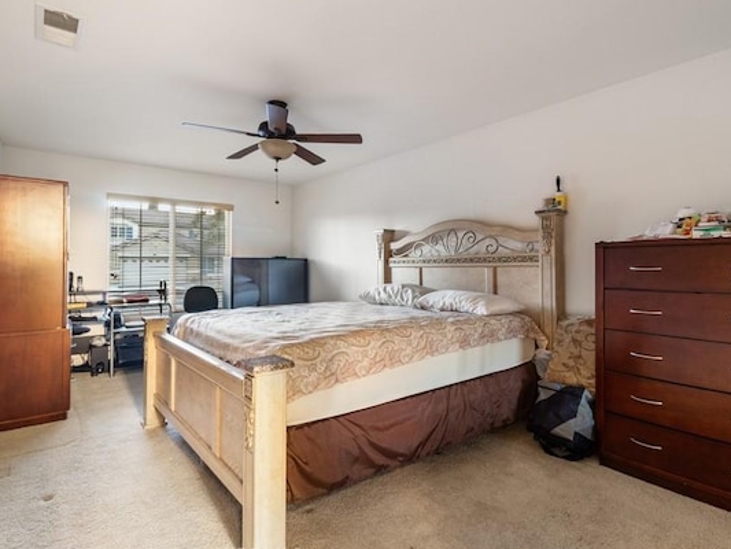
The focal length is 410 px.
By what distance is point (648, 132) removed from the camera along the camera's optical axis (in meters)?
2.75

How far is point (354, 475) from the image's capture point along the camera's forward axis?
2.12 m

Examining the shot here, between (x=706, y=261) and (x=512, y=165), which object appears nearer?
(x=706, y=261)

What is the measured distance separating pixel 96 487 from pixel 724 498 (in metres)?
3.26

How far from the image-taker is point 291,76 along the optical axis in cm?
279

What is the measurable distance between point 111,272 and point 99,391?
1.78 metres

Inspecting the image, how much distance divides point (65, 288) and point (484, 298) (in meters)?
3.36

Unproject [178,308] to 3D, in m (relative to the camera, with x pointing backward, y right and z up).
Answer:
(-5.60, -2.55, -0.46)

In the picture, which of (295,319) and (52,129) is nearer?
(295,319)

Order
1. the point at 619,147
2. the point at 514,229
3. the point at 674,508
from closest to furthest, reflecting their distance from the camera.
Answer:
1. the point at 674,508
2. the point at 619,147
3. the point at 514,229

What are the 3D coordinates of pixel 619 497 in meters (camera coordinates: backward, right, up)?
(-2.10, 1.33, -1.17)

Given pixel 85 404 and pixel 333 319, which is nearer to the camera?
pixel 333 319

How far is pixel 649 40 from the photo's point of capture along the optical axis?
7.66 feet

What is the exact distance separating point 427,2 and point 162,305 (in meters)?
4.59

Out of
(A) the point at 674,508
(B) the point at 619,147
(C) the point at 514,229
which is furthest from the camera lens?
(C) the point at 514,229

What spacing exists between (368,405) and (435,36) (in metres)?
2.10

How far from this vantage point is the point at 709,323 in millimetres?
2026

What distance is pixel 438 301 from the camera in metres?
3.41

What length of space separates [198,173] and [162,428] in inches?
148

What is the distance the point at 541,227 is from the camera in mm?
3185

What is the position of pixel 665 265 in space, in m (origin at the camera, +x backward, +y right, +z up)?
(-2.17, 1.63, 0.05)

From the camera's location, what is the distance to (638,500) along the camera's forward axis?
2.07m

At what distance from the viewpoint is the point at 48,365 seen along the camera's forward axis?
3220 mm
